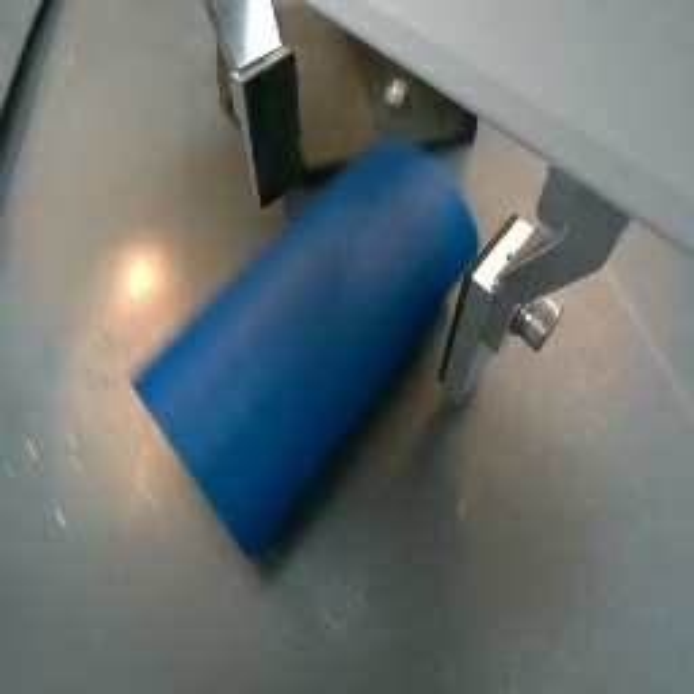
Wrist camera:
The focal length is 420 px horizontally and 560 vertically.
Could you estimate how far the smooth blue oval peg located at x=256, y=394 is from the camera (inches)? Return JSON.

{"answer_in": 4.0}

